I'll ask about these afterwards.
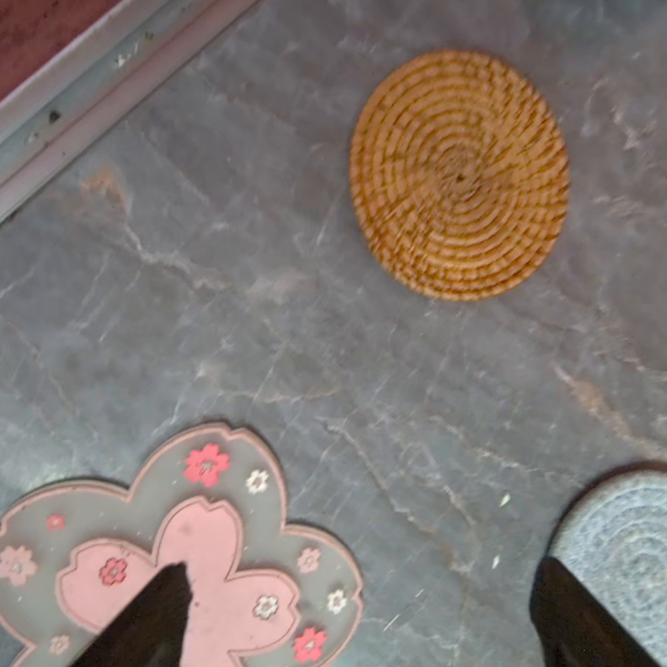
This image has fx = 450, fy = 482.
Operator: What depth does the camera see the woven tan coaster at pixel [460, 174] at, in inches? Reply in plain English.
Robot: Depth: 8.3 inches.
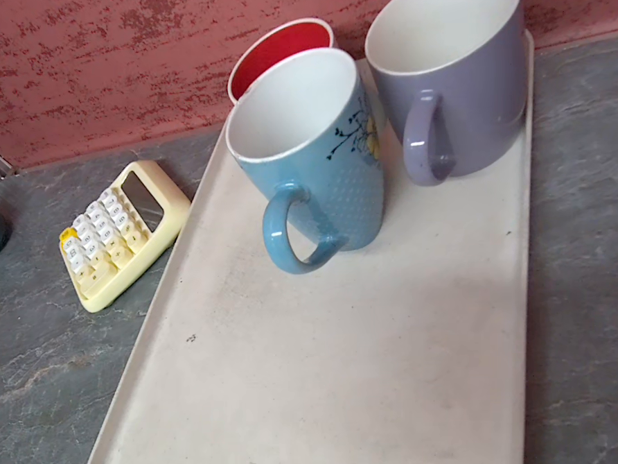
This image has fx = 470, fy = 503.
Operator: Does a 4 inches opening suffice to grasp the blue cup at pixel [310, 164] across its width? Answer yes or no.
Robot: Yes
